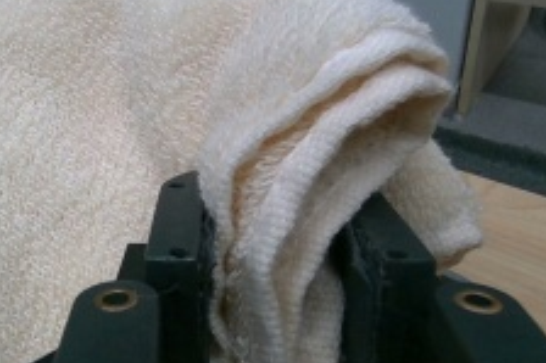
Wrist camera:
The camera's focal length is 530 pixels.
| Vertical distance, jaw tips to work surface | 20.6 centimeters |
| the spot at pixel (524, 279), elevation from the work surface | 0.0 centimeters |
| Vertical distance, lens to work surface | 28.7 centimeters |
